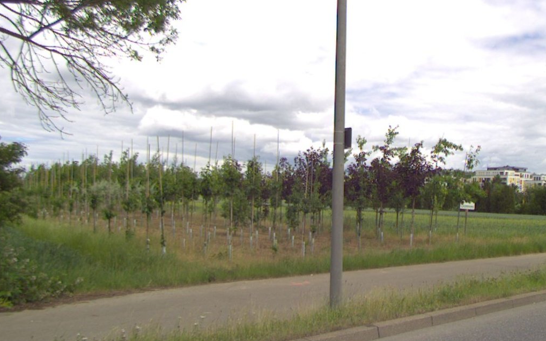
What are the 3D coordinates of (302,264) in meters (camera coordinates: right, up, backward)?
(0.85, -2.59, -15.04)

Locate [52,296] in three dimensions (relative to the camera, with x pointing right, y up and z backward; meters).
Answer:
(-4.17, -2.34, -10.36)

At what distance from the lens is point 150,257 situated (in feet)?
51.5

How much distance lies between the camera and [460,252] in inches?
776

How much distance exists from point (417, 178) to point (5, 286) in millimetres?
19225

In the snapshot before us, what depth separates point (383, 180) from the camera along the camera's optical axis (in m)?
26.9

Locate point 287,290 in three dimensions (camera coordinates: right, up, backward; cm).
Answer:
(34, -255, -1161)

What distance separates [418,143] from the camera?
82.0 ft

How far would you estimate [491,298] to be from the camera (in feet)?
24.7

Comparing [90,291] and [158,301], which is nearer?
[158,301]

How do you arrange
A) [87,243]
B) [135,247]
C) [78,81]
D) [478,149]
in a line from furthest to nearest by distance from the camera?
1. [478,149]
2. [87,243]
3. [135,247]
4. [78,81]

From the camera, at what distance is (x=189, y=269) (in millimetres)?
12817

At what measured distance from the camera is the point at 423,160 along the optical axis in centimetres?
2581

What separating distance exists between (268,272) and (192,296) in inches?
145

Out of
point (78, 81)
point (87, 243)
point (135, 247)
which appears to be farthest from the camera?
point (87, 243)

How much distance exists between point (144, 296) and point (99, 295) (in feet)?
2.88

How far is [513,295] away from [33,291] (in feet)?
27.3

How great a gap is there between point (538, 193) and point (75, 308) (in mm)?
76657

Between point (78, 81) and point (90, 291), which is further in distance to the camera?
point (78, 81)

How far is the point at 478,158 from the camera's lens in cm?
2599

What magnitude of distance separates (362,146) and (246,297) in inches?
882

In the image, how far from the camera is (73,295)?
10.5 meters
